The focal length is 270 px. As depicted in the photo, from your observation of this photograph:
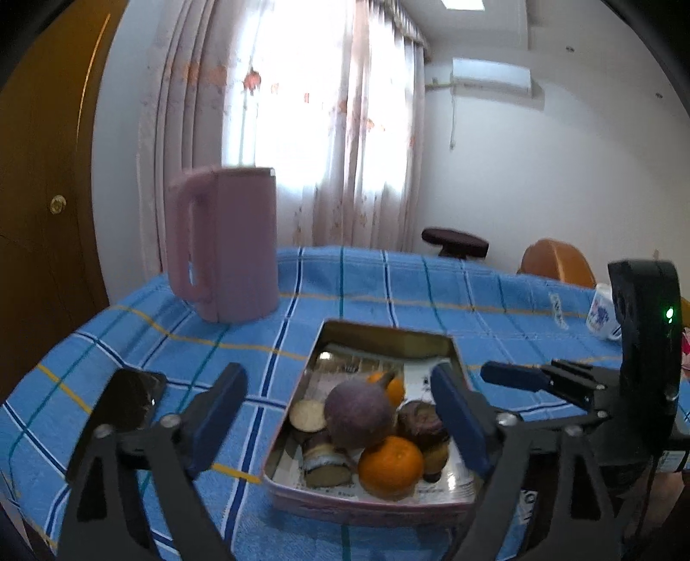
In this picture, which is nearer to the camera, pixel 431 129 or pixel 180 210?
pixel 180 210

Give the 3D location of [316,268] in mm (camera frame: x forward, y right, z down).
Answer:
(465, -36, -47)

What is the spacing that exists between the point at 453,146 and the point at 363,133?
1.287 meters

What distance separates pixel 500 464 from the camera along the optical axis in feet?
0.163

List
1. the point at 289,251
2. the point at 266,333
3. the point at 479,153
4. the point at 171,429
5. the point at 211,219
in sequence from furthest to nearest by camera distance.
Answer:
1. the point at 479,153
2. the point at 289,251
3. the point at 266,333
4. the point at 211,219
5. the point at 171,429

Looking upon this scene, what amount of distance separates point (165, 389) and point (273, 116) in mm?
1115

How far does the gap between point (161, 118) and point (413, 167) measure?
2162 mm

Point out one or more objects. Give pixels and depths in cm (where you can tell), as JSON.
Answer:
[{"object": "pink-rimmed metal tin", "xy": [388, 339], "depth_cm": 29.3}, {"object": "black phone", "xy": [125, 406], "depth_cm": 17.6}, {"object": "stem", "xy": [387, 377], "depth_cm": 18.1}, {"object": "dark brown fruit", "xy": [421, 423], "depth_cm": 17.1}, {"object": "pink kettle", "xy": [224, 246], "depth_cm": 30.9}, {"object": "paper cup", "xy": [604, 313]}]

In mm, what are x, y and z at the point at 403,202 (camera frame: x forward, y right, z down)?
(2169, 582, -813)

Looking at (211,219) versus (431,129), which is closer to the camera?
(211,219)

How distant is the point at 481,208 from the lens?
220.7 centimetres

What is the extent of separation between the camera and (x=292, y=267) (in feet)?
1.545

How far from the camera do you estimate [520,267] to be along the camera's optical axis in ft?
6.308

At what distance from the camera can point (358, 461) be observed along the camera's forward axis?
163 millimetres

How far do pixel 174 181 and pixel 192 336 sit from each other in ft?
0.640

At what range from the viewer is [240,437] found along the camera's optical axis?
187mm

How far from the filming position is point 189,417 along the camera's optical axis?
0.070m

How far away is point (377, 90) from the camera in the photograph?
1.436 m
